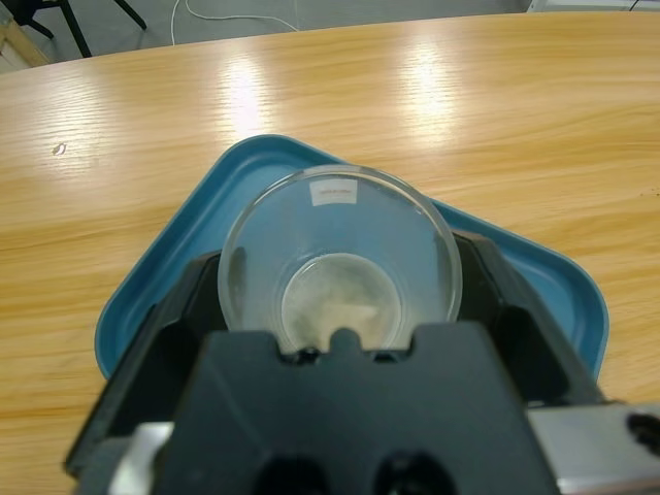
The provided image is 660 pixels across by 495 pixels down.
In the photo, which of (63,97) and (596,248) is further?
(63,97)

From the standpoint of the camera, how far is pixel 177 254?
0.180 meters

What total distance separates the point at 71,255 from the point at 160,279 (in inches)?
2.59

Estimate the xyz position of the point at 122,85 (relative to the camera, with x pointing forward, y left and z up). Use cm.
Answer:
(23.3, 16.5, 14.0)

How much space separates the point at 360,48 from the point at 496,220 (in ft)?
0.567

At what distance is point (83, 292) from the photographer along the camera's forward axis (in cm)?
17.9

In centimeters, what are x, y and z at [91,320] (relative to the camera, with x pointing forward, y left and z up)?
(17.3, 14.0, -3.0)

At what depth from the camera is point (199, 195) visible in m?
0.183

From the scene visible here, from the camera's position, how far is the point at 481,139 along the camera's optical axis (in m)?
0.210

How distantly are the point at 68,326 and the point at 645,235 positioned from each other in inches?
13.63

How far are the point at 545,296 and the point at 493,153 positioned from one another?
10.0 centimetres

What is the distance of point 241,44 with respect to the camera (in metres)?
0.244

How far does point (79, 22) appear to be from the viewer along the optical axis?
1361 mm

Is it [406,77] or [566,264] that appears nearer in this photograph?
[566,264]

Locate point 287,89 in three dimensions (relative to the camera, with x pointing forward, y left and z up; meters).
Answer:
(0.228, 0.037, 0.133)

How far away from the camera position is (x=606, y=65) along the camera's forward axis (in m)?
0.231

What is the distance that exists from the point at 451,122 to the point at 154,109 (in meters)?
0.215

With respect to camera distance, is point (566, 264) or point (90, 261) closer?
point (566, 264)

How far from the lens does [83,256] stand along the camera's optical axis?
0.186 meters

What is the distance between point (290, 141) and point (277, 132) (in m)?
0.027

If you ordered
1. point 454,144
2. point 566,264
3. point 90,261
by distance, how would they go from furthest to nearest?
point 454,144
point 90,261
point 566,264

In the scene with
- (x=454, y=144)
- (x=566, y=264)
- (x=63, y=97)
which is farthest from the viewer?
(x=63, y=97)

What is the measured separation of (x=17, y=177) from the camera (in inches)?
8.16
